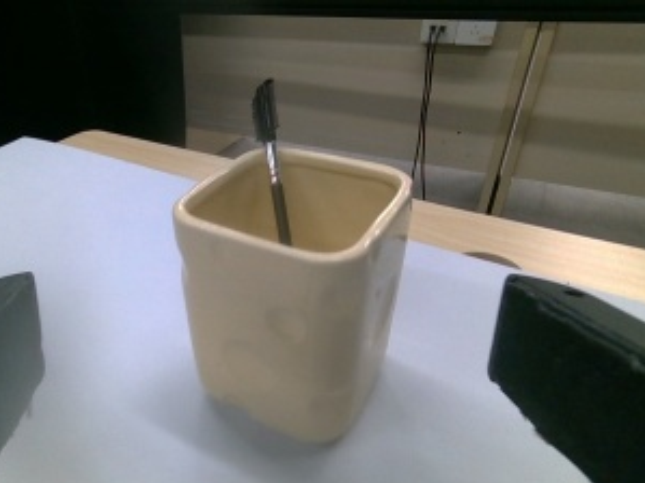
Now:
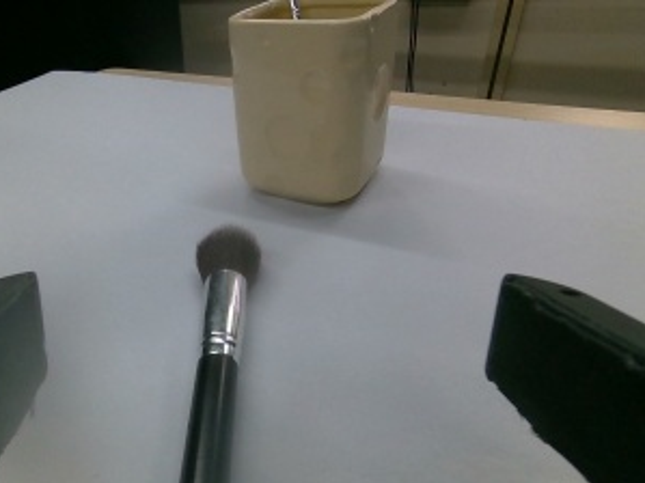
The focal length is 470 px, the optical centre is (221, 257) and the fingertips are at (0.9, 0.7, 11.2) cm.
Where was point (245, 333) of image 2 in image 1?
out of view
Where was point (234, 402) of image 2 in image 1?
out of view
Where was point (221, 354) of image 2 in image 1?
out of view
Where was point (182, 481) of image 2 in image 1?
out of view
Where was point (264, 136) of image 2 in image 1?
[222, 355]
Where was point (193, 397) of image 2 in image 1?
out of view
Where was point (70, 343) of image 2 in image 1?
out of view
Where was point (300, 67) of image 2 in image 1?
[267, 299]
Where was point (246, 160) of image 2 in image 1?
[202, 368]
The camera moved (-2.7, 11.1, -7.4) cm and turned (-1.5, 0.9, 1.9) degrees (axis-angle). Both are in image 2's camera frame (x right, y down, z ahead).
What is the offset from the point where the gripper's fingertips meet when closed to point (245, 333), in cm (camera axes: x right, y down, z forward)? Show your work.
In image 1: out of view, so can't triangulate
Estimated depth ≈ 21.6 cm
Right of the camera = (x - centre x) * depth / focal length = (245 - 221) * 21.6 / 470 = 1.1 cm
Down from the camera = (y - centre y) * depth / focal length = (333 - 257) * 21.6 / 470 = 3.5 cm
From the fingertips = (right, down, depth) - fingertips = (1.1, 3.5, 21.6) - (0.9, 0.7, 11.2) = (0.2, 2.8, 10.4) cm
Between the fingers? no
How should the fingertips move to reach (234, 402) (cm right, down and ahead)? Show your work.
In image 1: out of view, so can't triangulate
Estimated depth ≈ 17.4 cm
Right of the camera = (x - centre x) * depth / focal length = (234 - 221) * 17.4 / 470 = 0.5 cm
Down from the camera = (y - centre y) * depth / focal length = (402 - 257) * 17.4 / 470 = 5.4 cm
From the fingertips = (right, down, depth) - fingertips = (0.5, 5.4, 17.4) - (0.9, 0.7, 11.2) = (-0.4, 4.7, 6.2) cm
Between the fingers? no
